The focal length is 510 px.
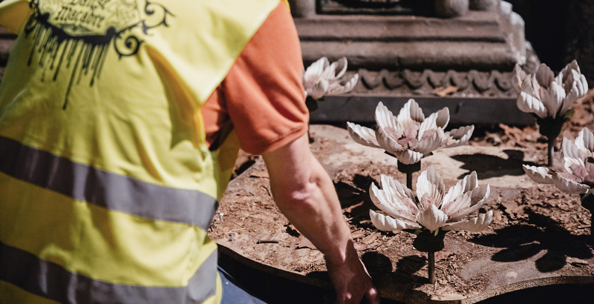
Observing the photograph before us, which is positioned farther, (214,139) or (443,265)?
(443,265)

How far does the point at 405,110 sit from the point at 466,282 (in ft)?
2.24

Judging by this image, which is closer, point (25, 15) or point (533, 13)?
point (25, 15)

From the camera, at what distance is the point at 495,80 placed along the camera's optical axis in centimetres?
310

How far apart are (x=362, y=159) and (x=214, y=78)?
5.11ft

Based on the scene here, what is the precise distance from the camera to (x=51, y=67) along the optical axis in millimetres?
1019

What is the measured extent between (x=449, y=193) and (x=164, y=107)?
2.87 feet

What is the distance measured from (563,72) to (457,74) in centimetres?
118

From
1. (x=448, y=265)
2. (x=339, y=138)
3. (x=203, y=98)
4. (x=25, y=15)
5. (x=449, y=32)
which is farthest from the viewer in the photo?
(x=449, y=32)

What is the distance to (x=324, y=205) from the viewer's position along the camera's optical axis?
123cm

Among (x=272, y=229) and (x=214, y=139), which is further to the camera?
(x=272, y=229)

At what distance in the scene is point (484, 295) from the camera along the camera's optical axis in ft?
4.75

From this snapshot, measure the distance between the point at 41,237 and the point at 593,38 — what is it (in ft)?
14.8

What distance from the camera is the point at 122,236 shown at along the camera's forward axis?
970mm

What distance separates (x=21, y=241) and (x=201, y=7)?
604mm

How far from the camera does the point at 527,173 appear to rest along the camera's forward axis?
1639 mm

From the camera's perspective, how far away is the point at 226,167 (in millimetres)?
1142

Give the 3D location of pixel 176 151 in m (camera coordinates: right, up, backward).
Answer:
(-0.23, 0.00, -0.99)

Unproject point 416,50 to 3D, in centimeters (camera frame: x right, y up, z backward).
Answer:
(76, 64, -322)

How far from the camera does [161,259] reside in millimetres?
1000

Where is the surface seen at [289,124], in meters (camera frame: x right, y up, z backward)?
(-0.01, 0.06, -1.04)

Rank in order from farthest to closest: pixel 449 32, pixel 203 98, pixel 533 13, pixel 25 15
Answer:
pixel 533 13, pixel 449 32, pixel 25 15, pixel 203 98

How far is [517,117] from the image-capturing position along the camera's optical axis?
3.02 meters
